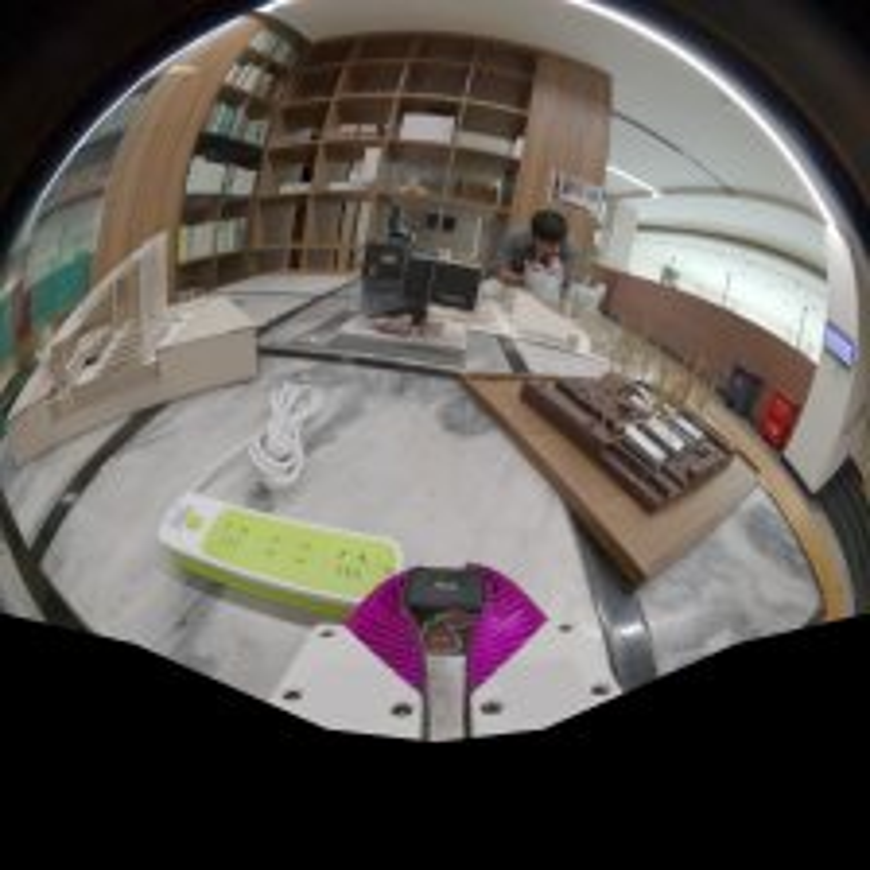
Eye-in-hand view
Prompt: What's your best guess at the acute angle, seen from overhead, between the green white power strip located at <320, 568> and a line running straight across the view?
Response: 2°

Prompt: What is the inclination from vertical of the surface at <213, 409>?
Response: 90°

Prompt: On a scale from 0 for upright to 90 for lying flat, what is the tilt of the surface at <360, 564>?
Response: 89°

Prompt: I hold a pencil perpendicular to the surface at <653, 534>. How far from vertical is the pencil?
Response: 0°

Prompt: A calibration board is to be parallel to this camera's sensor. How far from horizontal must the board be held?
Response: 58°

